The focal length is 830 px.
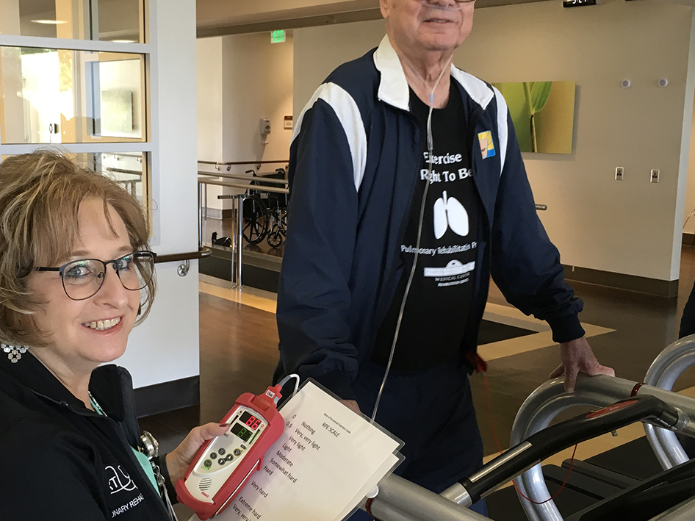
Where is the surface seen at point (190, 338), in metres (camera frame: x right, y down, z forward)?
(-0.88, 0.44, 4.62)

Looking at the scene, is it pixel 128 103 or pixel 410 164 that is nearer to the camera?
pixel 410 164

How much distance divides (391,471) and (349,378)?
243mm

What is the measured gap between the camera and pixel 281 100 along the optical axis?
44.9 ft

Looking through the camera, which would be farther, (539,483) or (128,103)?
(128,103)

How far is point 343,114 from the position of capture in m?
1.57

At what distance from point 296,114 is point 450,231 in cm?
1089

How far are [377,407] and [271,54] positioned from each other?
1249cm

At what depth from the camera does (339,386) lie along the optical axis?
4.59 feet

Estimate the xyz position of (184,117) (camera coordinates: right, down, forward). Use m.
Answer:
(-0.88, -0.78, 4.43)

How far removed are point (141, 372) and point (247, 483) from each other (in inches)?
135

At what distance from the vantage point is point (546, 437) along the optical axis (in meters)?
1.30

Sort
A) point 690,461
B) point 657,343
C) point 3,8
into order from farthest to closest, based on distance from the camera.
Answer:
1. point 657,343
2. point 3,8
3. point 690,461

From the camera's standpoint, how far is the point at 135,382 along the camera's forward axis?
4.38 m

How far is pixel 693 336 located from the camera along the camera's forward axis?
2.11 meters

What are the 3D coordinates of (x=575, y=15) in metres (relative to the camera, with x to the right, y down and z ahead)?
(2.29, -2.47, 8.53)

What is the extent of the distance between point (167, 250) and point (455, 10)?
315 cm

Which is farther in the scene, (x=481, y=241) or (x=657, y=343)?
(x=657, y=343)

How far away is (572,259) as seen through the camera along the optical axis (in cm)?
892

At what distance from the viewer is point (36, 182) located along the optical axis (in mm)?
1042

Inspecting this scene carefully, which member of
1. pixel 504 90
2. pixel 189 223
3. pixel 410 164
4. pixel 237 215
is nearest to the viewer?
pixel 410 164

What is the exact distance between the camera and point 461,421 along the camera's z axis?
1843mm

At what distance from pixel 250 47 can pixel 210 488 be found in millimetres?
12902
